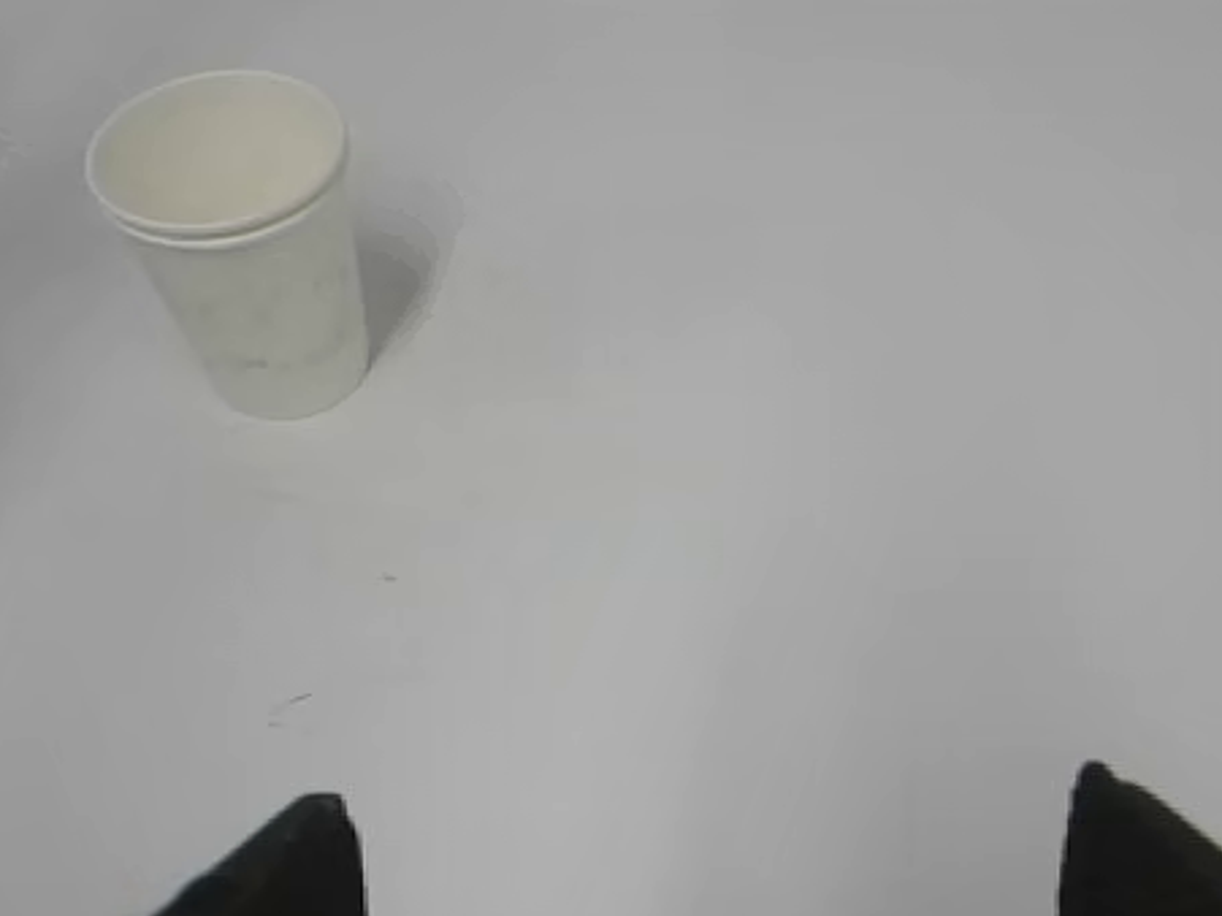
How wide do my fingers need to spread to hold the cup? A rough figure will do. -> That'd be about 6 cm.
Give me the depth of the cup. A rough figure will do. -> Depth: 37 cm.
